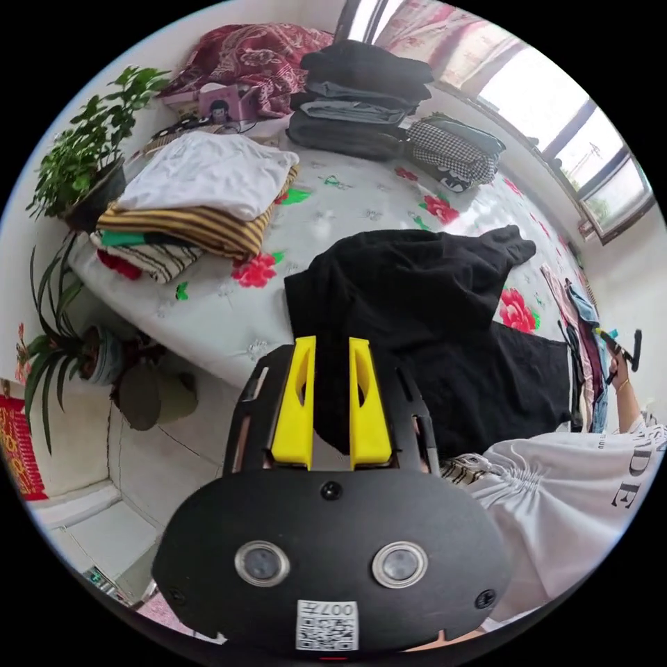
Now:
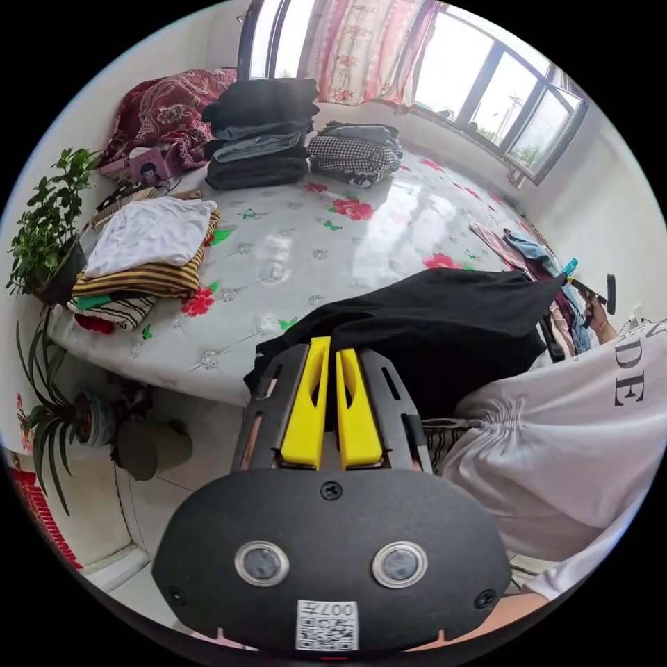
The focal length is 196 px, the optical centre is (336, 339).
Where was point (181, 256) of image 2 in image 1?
[250, 207]
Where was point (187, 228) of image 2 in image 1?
[261, 177]
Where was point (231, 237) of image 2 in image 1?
[307, 201]
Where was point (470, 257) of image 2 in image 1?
[537, 302]
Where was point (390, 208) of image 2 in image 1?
[478, 223]
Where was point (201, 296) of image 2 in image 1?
[260, 264]
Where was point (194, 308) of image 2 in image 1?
[249, 276]
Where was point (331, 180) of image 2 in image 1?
[421, 172]
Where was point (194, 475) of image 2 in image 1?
[191, 431]
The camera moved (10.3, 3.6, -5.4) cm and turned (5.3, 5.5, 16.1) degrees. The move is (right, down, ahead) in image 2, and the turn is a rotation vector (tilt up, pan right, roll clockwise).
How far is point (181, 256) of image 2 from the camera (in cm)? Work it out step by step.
Same point in image 1: (250, 207)
Lens distortion: too large to triangulate
Depth ≈ 28.2 cm
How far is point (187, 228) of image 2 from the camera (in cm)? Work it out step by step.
Same point in image 1: (261, 177)
Lens distortion: too large to triangulate
Depth ≈ 33.7 cm
